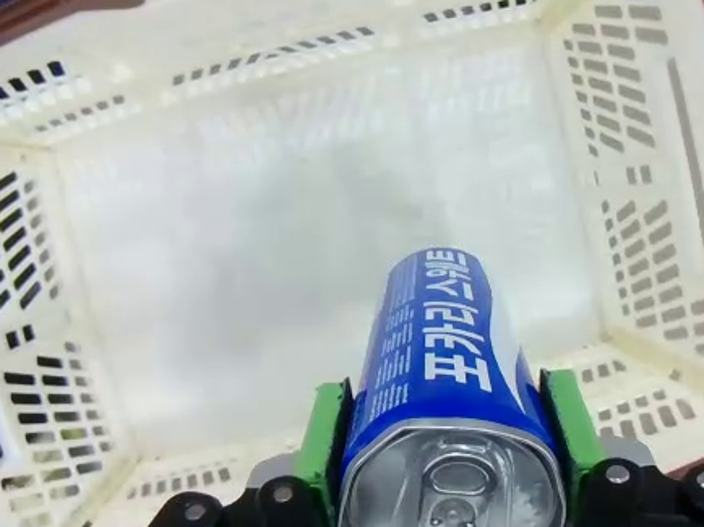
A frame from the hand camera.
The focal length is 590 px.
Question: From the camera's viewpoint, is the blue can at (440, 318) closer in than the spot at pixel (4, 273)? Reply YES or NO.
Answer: YES

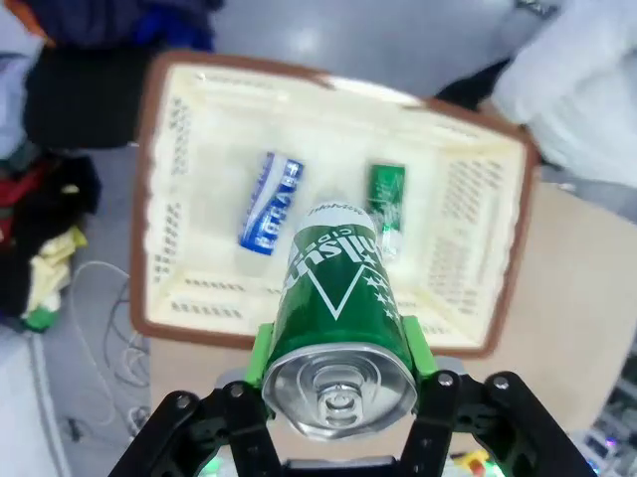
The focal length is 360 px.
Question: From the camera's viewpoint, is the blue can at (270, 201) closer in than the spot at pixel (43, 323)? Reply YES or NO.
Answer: YES

